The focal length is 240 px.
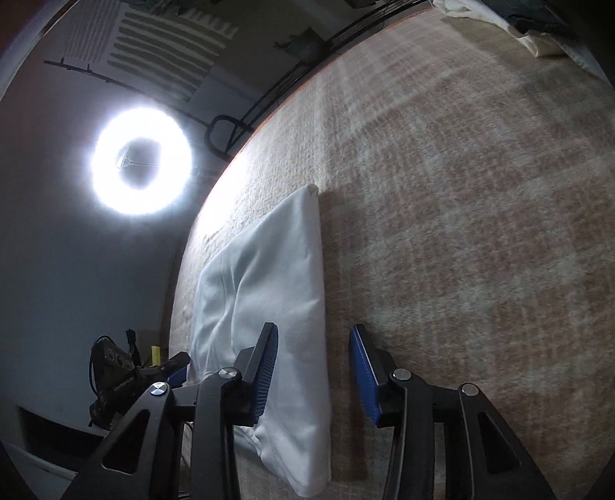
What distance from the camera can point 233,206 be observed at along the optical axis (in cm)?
32.2

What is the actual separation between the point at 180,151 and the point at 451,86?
58.3 cm

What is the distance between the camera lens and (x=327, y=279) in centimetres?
14.1

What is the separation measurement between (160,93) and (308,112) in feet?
3.195

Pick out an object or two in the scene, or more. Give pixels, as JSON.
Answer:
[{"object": "ring light", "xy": [142, 159]}]

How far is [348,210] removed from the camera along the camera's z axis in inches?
5.69

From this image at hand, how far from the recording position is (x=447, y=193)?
97mm

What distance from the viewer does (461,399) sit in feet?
0.188

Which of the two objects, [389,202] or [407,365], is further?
[389,202]

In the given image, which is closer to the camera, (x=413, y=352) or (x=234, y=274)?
(x=413, y=352)

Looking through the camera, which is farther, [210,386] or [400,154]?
[400,154]

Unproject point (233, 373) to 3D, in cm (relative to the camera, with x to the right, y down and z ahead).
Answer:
(-2.7, 3.8, 7.6)

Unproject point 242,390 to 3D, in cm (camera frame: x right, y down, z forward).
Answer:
(-2.3, 4.3, 7.3)

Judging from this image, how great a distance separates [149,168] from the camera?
444 mm

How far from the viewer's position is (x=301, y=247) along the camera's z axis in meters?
0.151

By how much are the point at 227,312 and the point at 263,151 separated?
0.230 metres

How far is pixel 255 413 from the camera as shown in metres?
0.067

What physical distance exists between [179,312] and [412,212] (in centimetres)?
47.5
